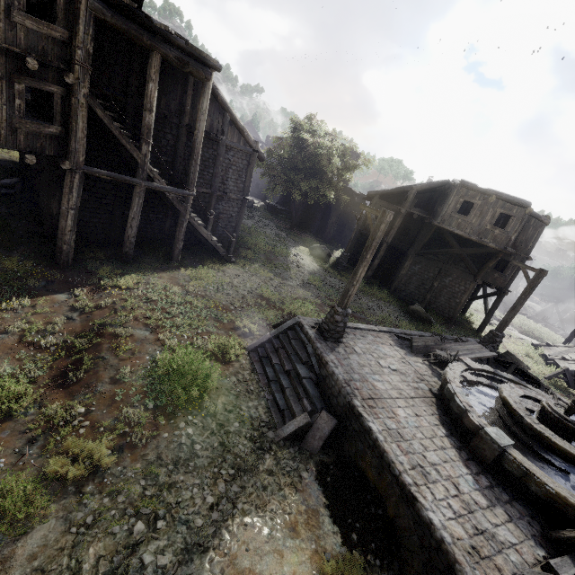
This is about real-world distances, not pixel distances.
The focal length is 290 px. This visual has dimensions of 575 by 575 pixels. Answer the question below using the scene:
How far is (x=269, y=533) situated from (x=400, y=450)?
3.38m

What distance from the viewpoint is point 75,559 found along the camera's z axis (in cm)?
449

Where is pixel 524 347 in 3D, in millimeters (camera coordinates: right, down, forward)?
(19930, 5030, 24203)

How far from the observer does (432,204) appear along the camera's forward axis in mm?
23875

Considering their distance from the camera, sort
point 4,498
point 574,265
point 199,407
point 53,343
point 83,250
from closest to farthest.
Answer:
1. point 4,498
2. point 199,407
3. point 53,343
4. point 83,250
5. point 574,265

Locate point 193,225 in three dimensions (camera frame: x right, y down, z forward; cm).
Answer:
(-492, -327, 1506)

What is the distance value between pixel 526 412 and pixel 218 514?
341 inches

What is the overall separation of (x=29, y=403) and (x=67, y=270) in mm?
6414

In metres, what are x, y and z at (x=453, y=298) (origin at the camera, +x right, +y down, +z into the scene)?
(13.11, 0.89, 22.73)

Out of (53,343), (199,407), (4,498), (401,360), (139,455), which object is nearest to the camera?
(4,498)

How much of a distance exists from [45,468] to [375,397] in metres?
7.71

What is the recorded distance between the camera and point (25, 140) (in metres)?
9.52

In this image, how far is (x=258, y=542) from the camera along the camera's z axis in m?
5.52

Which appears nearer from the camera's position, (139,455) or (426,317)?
(139,455)

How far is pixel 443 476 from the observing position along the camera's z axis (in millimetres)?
6539

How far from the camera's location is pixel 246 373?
31.6 ft

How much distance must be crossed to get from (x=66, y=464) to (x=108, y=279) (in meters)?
7.82

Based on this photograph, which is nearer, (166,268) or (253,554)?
(253,554)

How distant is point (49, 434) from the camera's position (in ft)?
20.4

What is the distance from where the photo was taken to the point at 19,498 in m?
4.57

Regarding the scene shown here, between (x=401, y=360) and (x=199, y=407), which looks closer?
(x=199, y=407)

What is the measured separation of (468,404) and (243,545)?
684cm

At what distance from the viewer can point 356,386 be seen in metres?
8.45
